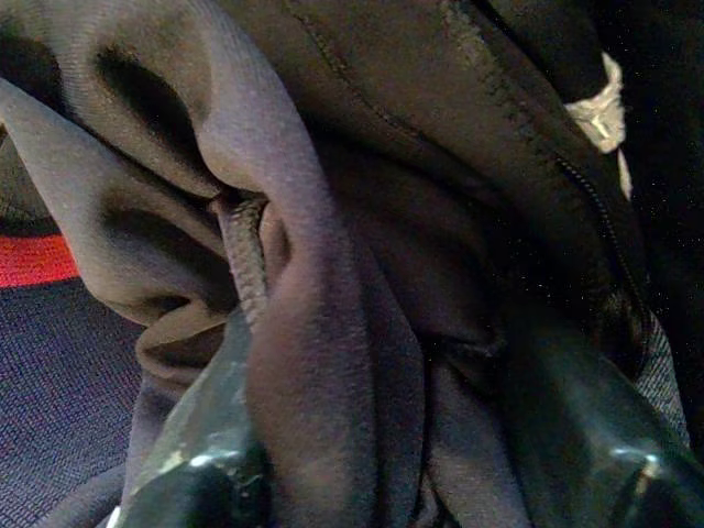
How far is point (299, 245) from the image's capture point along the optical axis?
60mm

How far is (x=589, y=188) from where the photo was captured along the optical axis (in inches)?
2.98

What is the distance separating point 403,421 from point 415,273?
0.078 feet

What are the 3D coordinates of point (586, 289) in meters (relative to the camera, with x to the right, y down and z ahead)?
(0.045, 0.005, 0.088)

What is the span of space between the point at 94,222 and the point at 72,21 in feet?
0.107

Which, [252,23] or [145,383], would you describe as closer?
[252,23]

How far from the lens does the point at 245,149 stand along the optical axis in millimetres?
63

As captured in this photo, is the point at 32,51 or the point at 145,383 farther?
the point at 145,383

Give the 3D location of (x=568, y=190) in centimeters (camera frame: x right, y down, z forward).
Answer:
(3.6, -1.2, 7.6)

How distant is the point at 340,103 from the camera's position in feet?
0.236

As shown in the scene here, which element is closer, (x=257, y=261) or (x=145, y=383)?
(x=257, y=261)

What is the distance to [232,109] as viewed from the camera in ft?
0.208

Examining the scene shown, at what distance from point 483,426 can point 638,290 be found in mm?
41

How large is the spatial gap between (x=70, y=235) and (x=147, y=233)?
0.046 ft

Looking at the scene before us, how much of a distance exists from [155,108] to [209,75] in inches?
0.62

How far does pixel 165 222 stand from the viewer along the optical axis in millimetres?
86

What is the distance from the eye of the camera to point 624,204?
8.0cm

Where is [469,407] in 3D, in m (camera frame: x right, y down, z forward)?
(0.019, 0.025, 0.076)

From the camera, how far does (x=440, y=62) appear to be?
2.68 inches

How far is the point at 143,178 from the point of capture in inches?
3.10
